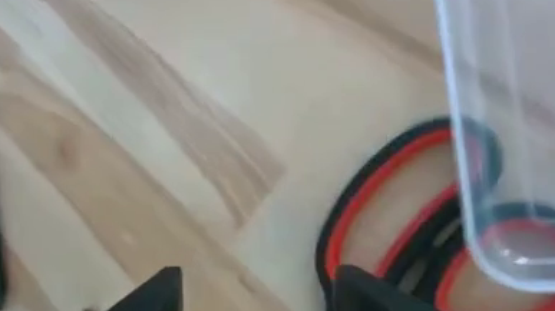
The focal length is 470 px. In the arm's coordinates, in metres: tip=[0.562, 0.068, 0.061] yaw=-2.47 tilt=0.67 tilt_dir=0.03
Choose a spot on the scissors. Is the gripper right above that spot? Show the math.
Scissors: pixel (429, 247)
Spot straight below the gripper: (356, 269)
Error right in the picture ≈ 0.023 m
Error up in the picture ≈ 0.008 m
Picture right, in the arm's axes = (cos(yaw), sin(yaw)) = (cos(-2.47), sin(-2.47)) = (-0.783, -0.622)
Picture up, in the arm's axes = (-sin(yaw), cos(yaw)) = (0.622, -0.783)
Move = error right × picture right + error up × picture up = 0.023 × (-0.783, -0.622) + 0.008 × (0.622, -0.783) = (-0.013, -0.021) m
Target = tip + move = (0.562, 0.068) + (-0.013, -0.021) = (0.549, 0.047) m
Distance to move = √((-0.013)² + (-0.021)²) = 0.025 m
Lined up (within 0.02 m)? 0.025 ≥ 0.02, so no
